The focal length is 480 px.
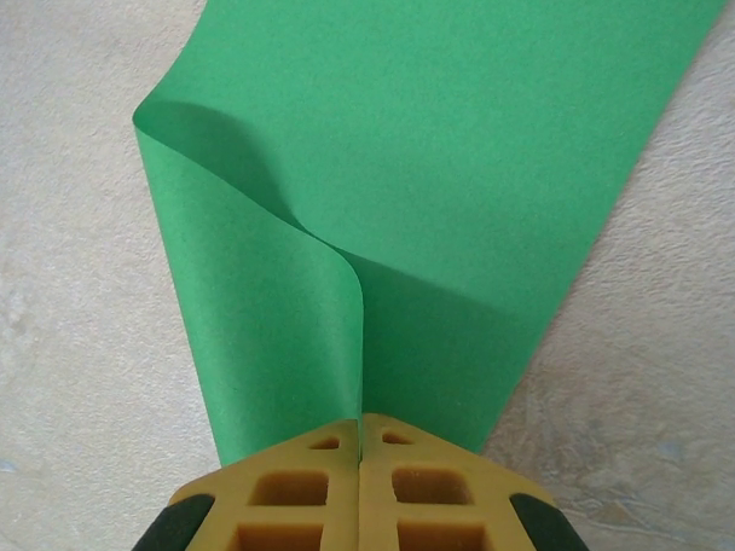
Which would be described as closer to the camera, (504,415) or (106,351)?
(504,415)

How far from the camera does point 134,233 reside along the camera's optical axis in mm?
118

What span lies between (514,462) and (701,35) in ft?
0.256

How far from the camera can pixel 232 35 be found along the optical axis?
0.347 ft

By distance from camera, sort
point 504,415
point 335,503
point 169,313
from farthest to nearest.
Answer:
point 169,313 > point 504,415 > point 335,503

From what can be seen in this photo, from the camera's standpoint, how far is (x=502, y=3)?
0.085m

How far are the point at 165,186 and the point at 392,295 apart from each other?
5.9cm

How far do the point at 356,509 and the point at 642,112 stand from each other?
2.99 inches

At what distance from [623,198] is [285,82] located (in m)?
0.070

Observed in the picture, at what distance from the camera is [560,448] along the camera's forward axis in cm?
8.4

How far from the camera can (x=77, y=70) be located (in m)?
0.124

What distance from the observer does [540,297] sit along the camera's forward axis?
3.31 inches

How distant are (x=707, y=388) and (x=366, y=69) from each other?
8.3cm

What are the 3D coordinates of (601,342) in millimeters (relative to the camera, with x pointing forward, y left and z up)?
(82, -40, -11)

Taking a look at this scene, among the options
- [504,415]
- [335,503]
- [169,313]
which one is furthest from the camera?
[169,313]

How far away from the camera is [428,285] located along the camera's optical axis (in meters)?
0.090

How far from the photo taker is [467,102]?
0.087m

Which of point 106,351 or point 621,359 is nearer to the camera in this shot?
point 621,359

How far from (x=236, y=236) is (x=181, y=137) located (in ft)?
0.097

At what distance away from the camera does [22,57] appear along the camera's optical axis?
13.1cm

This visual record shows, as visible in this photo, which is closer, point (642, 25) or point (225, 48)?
point (642, 25)

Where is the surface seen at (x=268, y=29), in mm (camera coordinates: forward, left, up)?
(102, 22, 54)

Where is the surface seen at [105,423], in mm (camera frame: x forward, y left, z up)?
(121, 67, -38)
